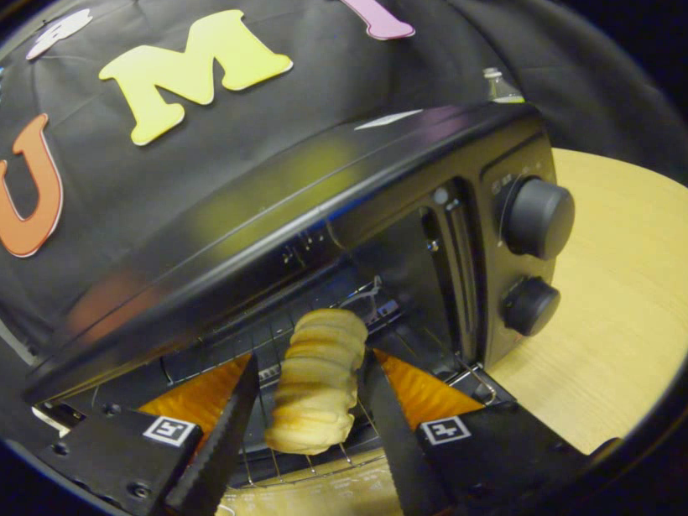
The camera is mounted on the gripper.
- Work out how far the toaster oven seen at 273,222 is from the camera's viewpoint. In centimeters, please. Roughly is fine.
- Looks like 7 cm.
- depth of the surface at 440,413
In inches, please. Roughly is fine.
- About 3 in.
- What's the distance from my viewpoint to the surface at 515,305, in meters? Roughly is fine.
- Maybe 0.13 m.
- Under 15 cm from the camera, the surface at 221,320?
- Yes
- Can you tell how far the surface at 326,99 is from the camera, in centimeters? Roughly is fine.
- Roughly 42 cm from the viewpoint.
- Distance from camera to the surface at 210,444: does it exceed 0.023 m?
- Yes
